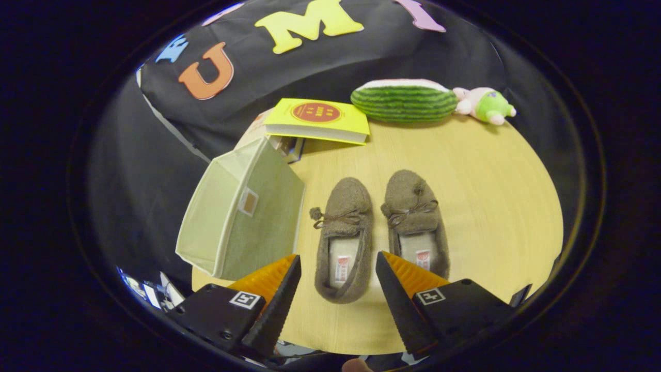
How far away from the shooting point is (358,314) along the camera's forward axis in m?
0.192

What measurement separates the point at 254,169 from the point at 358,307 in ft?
0.977

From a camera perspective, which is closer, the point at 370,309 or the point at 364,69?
the point at 370,309

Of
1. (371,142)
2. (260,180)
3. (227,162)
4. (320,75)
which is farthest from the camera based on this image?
(320,75)

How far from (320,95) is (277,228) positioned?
1.938 ft

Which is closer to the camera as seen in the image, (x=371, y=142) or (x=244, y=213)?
(x=244, y=213)

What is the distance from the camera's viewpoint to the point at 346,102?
0.590 meters

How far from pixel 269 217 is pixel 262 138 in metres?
0.162

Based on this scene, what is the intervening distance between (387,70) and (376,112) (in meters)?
0.297

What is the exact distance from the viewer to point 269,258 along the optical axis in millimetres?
243

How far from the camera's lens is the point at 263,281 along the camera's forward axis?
3.66 inches

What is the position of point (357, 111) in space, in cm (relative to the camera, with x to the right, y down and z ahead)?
(6.2, -28.4, 45.9)

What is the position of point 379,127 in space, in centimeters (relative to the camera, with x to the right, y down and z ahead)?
(12.5, -21.8, 45.2)

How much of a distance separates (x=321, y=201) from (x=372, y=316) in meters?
0.277

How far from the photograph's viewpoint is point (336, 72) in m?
0.475

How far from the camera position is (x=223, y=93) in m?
0.501

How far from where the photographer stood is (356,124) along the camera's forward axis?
411 mm

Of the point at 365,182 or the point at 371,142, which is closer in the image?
the point at 365,182

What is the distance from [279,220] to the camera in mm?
289

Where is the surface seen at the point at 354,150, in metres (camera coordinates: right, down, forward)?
(0.047, -0.125, 0.427)

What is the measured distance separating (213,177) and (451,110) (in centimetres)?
64.9

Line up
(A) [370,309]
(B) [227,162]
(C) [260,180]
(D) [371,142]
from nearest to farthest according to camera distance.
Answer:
(A) [370,309], (C) [260,180], (B) [227,162], (D) [371,142]

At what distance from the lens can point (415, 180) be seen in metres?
0.238
